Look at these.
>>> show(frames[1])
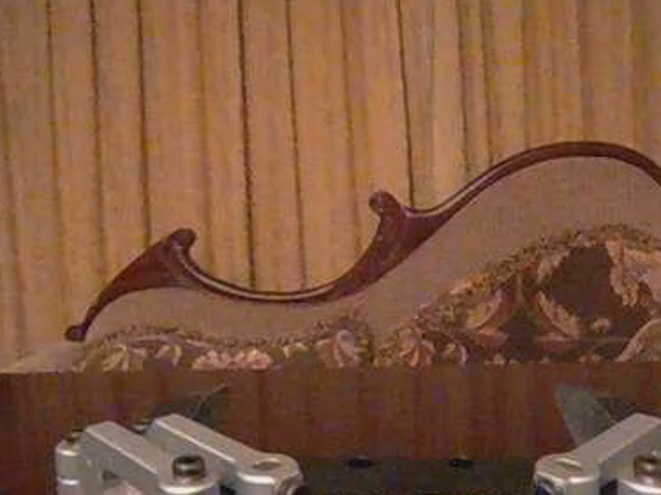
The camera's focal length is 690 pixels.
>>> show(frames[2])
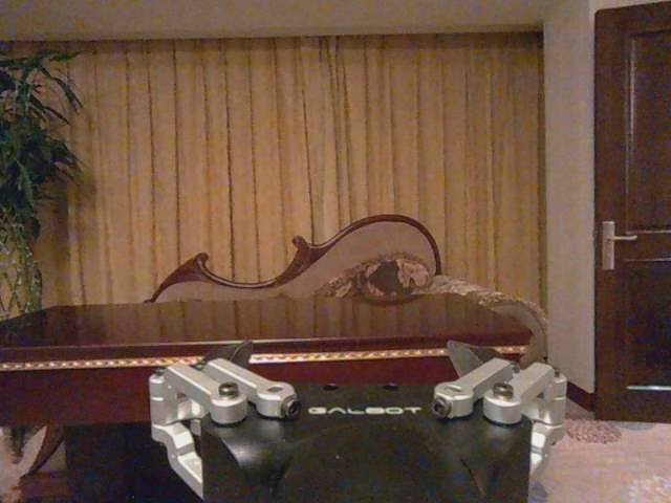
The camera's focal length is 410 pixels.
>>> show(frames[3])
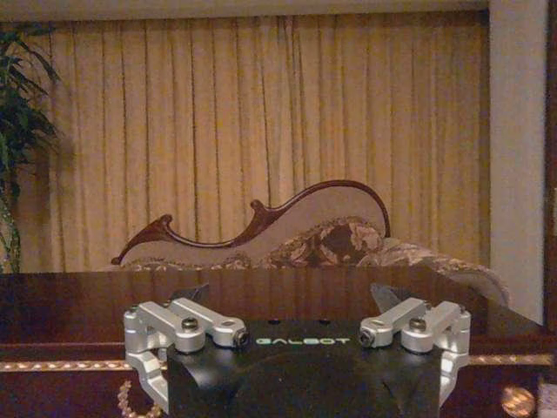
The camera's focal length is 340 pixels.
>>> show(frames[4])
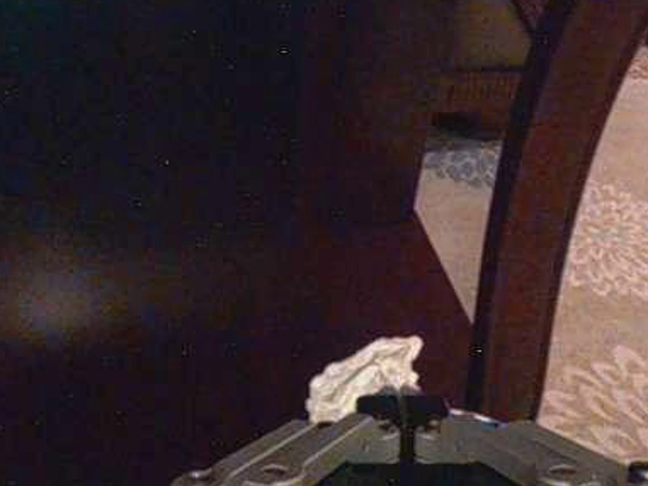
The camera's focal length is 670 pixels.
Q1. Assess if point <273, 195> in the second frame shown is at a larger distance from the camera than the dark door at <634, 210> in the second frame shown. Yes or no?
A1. yes

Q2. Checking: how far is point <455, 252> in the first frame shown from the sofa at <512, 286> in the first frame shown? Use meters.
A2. They're about 0.26 metres apart.

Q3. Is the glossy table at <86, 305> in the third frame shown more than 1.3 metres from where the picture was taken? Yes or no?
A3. no

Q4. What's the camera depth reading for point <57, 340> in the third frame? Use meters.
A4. 0.49 metres from the camera.

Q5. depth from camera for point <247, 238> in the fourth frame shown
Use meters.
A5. 0.88 metres or so.

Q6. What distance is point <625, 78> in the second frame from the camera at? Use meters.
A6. 1.92 metres from the camera.

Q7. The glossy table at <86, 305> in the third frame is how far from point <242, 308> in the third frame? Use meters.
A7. Looks like 0.30 metres.

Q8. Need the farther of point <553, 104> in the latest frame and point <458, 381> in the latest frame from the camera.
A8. Point <458, 381> in the latest frame.

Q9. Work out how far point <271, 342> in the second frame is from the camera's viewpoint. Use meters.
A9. Somewhere near 0.75 metres.

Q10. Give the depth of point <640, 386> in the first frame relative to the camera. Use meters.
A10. I'd estimate 0.58 metres.

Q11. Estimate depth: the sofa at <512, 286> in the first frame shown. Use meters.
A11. 1.54 metres from the camera.

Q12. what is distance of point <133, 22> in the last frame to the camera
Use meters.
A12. It's roughly 0.70 metres from the lens.

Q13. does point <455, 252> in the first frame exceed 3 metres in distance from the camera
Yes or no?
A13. no

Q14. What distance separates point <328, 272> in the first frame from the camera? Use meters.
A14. Depth: 2.41 metres.

